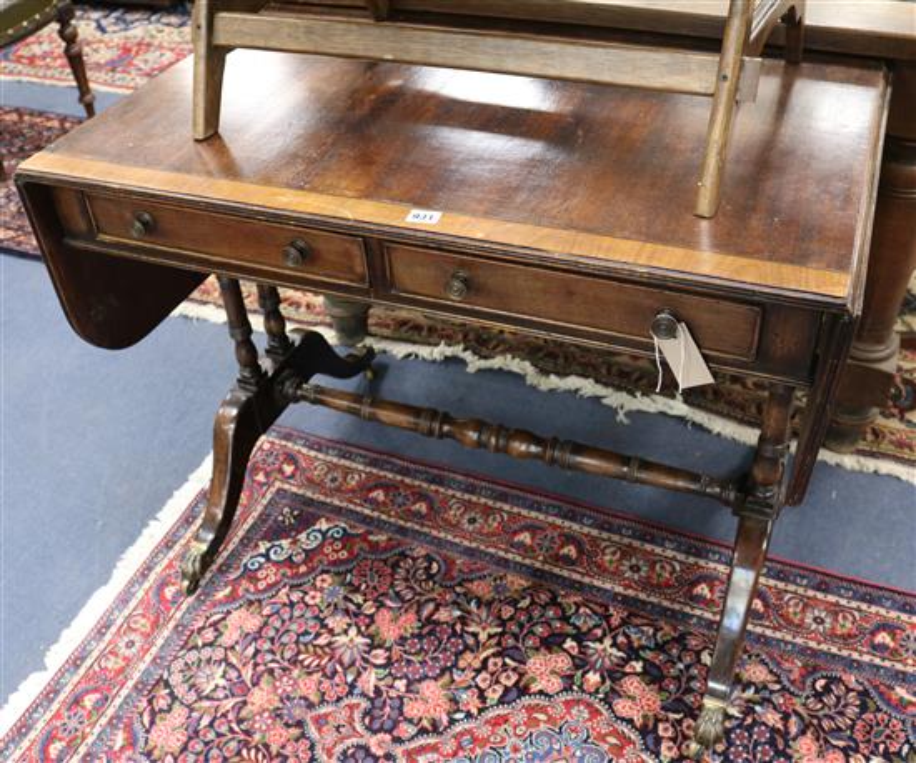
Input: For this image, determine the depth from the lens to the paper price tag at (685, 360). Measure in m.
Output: around 1.42 meters
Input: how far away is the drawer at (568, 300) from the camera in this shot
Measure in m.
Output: around 1.44 meters
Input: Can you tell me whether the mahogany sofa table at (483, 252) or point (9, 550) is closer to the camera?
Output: the mahogany sofa table at (483, 252)
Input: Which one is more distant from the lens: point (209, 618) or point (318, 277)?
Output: point (209, 618)
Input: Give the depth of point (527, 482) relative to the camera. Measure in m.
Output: around 2.08 meters
